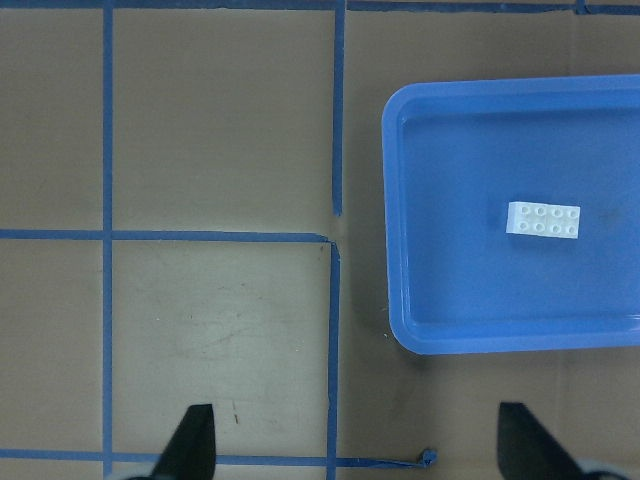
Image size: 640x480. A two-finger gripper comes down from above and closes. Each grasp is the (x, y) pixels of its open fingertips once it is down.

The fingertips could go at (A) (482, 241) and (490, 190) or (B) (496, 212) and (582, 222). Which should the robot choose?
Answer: B

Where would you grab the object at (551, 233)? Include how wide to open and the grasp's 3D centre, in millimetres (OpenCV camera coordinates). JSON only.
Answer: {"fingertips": [[536, 246], [541, 194]], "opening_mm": 53, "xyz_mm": [222, -22, 476]}

